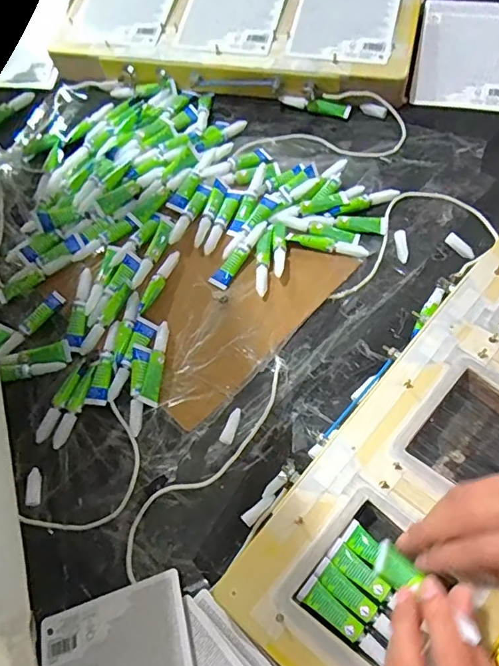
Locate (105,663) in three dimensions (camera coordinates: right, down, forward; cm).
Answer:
(-10.2, 23.5, 33.3)

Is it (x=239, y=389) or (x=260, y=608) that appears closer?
(x=260, y=608)

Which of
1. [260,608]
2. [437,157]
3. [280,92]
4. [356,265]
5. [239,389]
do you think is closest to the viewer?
[260,608]

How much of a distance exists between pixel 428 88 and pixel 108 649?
63.7cm

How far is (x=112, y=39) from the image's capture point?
2.075 feet

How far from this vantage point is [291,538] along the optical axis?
0.34m

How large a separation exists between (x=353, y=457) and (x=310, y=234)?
23.6cm

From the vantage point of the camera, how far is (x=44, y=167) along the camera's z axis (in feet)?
1.93

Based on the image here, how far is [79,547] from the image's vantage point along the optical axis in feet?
1.28

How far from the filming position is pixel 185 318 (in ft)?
1.55

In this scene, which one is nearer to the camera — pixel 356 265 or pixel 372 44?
pixel 356 265

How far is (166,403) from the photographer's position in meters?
0.44

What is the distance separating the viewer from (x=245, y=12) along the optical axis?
2.018 ft

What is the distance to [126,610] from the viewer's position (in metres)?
0.35

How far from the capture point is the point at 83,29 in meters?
0.64

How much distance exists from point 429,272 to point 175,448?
0.29 meters

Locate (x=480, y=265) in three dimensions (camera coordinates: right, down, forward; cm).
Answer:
(20.4, -5.8, 42.4)

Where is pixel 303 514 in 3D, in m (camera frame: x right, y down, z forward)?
(0.040, 0.133, 0.344)

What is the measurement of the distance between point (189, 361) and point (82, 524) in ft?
0.54

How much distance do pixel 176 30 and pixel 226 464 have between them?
518mm

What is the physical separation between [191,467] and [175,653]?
138 millimetres

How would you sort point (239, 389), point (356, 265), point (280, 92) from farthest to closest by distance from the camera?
point (280, 92)
point (356, 265)
point (239, 389)

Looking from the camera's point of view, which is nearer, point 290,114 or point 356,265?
point 356,265
